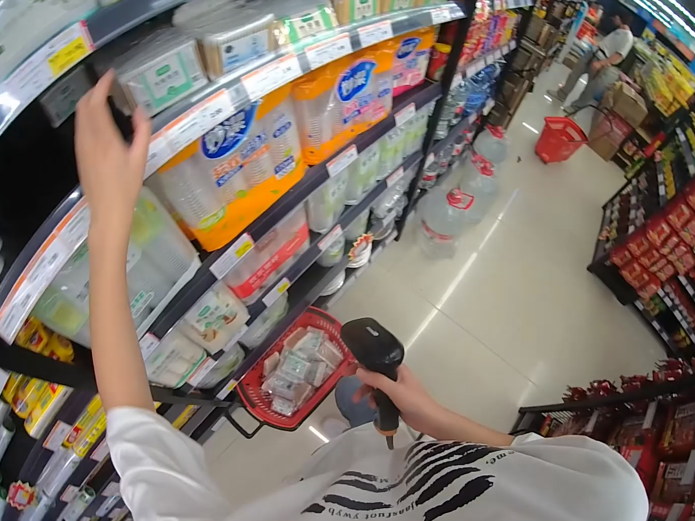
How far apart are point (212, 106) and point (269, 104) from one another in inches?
4.77

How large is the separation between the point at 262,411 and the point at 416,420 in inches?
33.26

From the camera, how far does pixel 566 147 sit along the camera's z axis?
6.697ft

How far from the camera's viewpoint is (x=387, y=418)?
0.391m

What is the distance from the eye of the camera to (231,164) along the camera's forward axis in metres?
0.440

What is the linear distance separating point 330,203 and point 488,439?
66.1cm

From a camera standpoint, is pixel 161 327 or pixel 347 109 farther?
pixel 347 109

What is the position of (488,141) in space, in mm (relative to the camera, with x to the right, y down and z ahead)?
(956, -820, 1857)

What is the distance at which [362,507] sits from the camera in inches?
9.93

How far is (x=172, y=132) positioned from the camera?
302mm

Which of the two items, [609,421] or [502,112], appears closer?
[609,421]

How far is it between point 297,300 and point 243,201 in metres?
0.653

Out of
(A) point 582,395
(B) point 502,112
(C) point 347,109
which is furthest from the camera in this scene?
(B) point 502,112

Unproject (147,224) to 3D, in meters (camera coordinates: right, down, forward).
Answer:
(-0.303, -0.055, 0.397)

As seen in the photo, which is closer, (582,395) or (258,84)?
(258,84)

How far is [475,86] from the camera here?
1258mm

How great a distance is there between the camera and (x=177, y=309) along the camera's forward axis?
0.522m

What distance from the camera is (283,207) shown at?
62.8 centimetres

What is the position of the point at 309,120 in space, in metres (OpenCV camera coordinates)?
(-0.075, -0.270, 0.555)

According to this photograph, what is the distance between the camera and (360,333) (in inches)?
16.24

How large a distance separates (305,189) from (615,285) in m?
2.210

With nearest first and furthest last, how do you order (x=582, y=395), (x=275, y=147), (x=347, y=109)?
(x=275, y=147) → (x=347, y=109) → (x=582, y=395)

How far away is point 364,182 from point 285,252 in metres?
0.349
